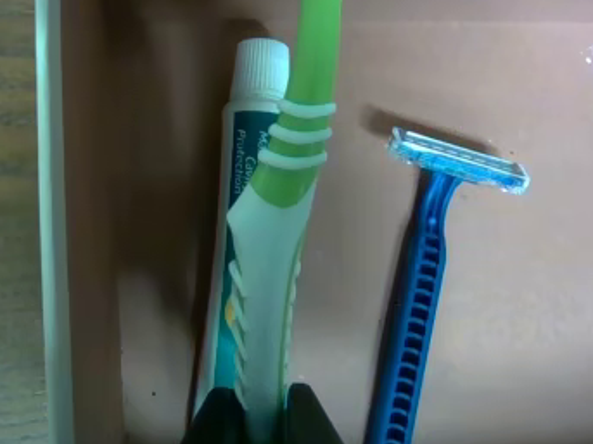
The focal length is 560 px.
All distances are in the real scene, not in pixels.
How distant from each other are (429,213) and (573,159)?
0.191 ft

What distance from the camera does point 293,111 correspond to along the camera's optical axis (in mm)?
85

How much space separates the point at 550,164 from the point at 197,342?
5.21 inches

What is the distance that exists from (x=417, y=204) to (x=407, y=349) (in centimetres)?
4.6

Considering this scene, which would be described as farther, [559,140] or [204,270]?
[559,140]

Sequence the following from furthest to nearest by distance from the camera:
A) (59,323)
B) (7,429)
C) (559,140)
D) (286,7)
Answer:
(559,140), (286,7), (7,429), (59,323)

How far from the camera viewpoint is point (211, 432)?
0.244 ft

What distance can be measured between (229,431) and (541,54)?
0.596 feet

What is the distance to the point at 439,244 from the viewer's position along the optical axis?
18.2 cm

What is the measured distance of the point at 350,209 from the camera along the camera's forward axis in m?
0.18

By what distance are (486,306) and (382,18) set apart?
101mm

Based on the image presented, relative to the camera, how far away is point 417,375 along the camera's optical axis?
175 mm

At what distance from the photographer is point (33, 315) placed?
15.6 cm

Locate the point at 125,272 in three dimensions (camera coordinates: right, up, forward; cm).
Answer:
(-5.1, -1.5, 16.2)

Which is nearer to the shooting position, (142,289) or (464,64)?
(142,289)

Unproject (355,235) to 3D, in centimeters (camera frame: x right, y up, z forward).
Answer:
(1.8, -0.4, 18.0)

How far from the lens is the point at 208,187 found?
0.17 m

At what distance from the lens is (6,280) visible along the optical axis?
156mm

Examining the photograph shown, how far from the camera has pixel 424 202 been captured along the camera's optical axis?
183 mm

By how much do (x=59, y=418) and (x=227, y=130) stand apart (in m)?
0.10

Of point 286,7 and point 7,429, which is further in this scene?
point 286,7

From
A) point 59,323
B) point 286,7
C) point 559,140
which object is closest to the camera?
point 59,323

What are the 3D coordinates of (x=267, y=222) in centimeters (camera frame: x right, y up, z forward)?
(-0.5, 0.0, 8.9)
